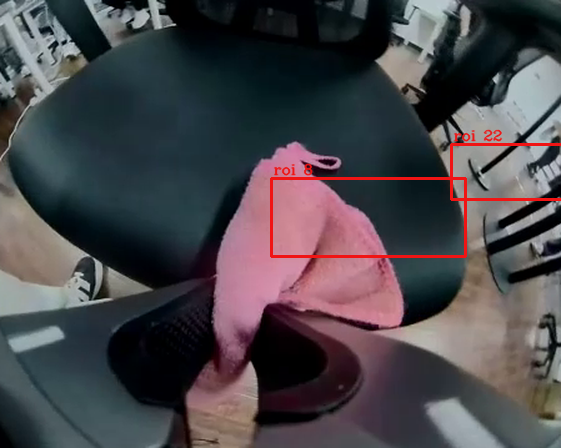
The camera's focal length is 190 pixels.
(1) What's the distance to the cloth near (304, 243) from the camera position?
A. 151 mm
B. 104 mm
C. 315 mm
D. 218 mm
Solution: B. 104 mm
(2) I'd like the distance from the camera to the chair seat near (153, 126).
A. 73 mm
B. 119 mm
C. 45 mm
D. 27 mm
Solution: B. 119 mm
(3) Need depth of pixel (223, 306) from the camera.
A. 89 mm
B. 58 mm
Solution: A. 89 mm
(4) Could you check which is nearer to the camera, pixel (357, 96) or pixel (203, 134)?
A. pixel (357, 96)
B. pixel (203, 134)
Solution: B. pixel (203, 134)
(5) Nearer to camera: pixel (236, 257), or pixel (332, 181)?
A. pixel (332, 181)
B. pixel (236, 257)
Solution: B. pixel (236, 257)
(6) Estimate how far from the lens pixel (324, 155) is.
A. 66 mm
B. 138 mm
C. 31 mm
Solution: B. 138 mm
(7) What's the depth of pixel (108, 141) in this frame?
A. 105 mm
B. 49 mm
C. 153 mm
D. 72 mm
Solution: A. 105 mm
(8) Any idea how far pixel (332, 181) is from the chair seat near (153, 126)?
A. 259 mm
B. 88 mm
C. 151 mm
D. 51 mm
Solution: C. 151 mm
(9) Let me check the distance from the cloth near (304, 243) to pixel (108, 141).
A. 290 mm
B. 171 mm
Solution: B. 171 mm
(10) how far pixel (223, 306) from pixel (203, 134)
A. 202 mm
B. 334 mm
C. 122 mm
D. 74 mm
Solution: C. 122 mm
